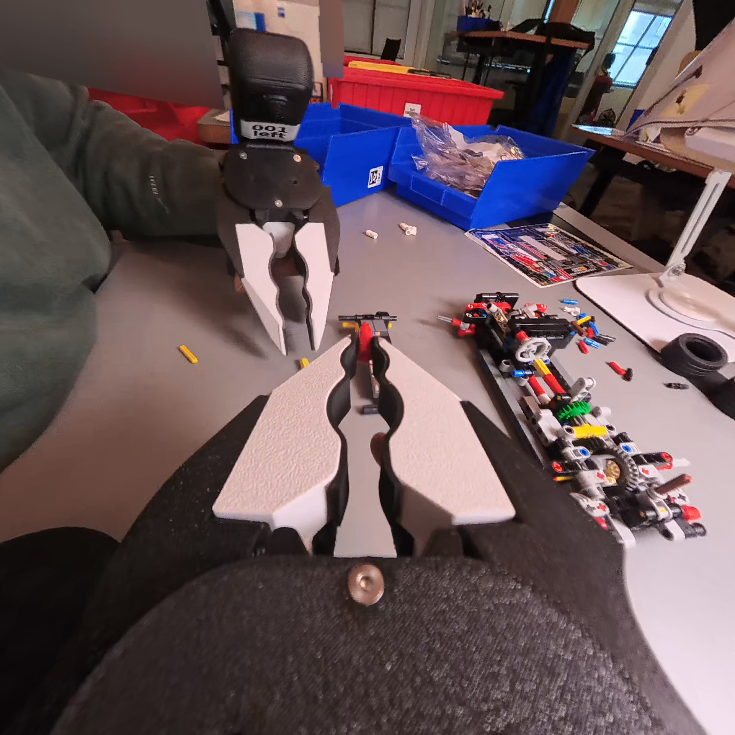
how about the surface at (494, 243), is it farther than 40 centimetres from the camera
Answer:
Yes
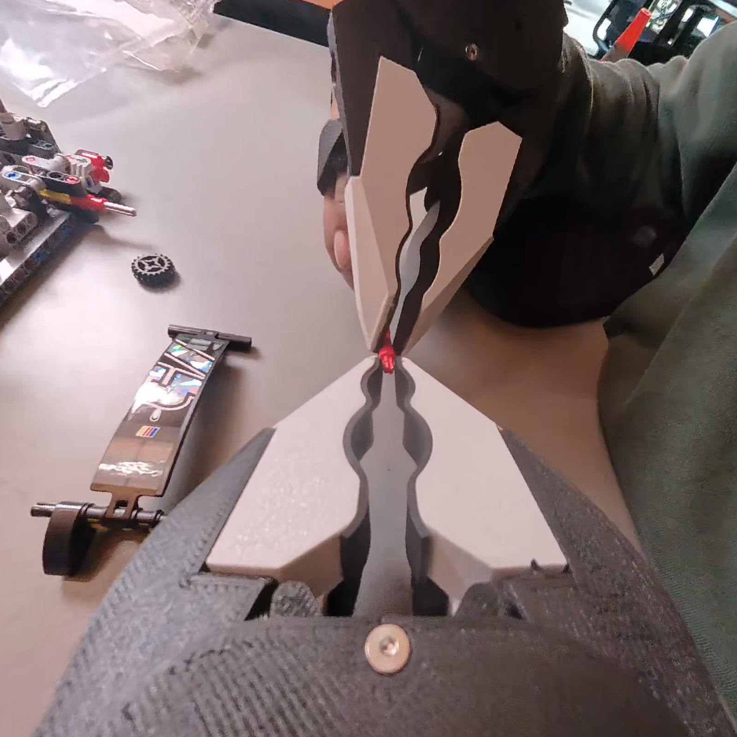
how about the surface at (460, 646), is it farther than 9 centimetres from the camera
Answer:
No
